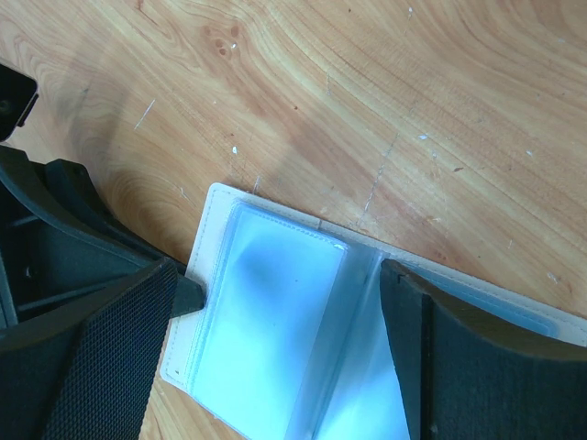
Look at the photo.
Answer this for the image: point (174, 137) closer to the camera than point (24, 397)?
no

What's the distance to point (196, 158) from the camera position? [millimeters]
204 mm

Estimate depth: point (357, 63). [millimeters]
159 mm

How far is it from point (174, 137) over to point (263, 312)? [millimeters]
109 mm

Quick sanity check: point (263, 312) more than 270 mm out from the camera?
no

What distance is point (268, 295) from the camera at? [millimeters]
164 mm

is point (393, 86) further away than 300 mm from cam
no

